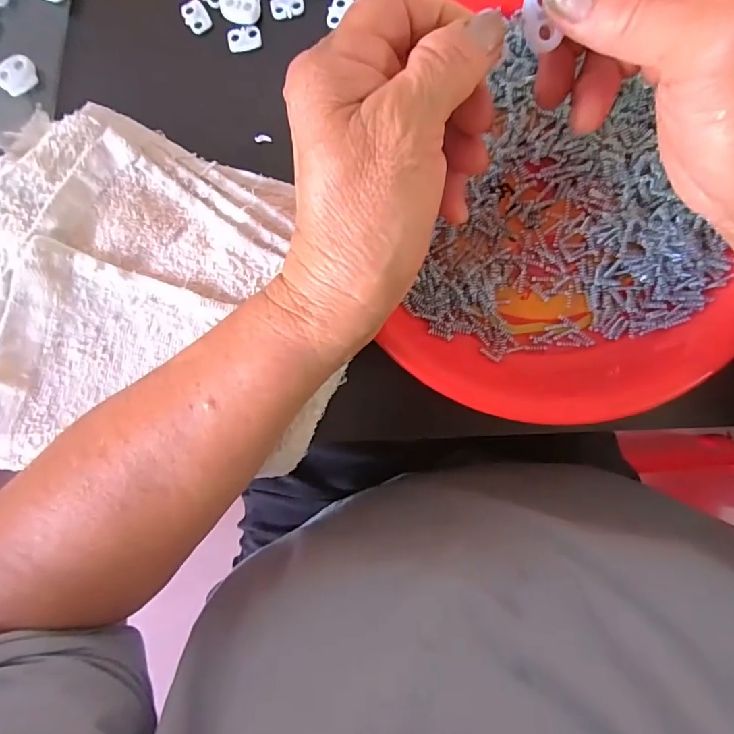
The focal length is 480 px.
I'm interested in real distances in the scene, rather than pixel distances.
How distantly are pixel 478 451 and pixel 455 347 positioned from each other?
6.71 inches

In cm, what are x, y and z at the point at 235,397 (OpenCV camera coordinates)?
(-5.0, 1.2, 18.6)

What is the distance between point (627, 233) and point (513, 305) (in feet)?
0.22

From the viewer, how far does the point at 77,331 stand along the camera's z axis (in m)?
0.25

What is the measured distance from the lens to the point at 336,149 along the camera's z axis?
6.00 inches

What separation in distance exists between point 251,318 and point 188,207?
107mm

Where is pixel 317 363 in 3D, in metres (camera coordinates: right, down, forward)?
(-0.019, -0.002, 0.187)

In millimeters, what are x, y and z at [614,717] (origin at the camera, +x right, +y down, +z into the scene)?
(84, 119, 169)

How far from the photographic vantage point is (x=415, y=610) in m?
0.21

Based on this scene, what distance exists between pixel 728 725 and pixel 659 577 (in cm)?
6.2

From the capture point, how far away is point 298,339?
0.588 feet

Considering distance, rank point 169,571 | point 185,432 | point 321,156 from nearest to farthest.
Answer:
point 321,156 < point 185,432 < point 169,571

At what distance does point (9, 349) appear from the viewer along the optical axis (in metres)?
0.24

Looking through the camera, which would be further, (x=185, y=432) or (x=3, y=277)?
(x=3, y=277)

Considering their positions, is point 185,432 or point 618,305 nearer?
point 185,432

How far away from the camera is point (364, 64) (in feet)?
0.51

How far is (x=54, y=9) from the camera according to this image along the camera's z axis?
0.27 metres

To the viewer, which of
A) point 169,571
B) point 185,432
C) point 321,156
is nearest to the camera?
point 321,156

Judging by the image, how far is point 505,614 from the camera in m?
0.20

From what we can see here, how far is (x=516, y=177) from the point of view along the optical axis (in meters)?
0.25

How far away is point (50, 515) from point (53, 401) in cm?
7.6

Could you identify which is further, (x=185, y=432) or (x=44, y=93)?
(x=44, y=93)

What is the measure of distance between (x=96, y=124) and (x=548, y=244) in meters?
0.25
